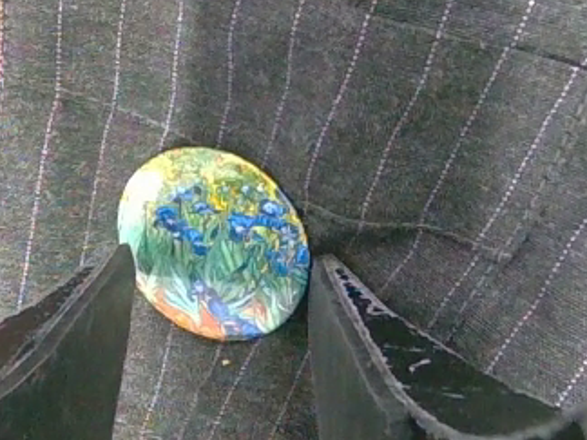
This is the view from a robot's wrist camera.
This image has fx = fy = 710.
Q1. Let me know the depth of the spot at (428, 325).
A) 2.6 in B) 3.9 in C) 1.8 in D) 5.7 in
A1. D)

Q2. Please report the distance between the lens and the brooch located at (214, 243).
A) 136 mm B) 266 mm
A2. A)

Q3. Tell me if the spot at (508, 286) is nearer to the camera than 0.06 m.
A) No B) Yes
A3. A)

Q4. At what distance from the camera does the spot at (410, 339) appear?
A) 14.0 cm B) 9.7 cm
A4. B)

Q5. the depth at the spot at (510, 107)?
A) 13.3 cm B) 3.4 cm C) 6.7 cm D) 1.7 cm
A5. A)

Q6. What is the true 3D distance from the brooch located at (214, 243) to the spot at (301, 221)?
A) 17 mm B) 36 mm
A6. A)

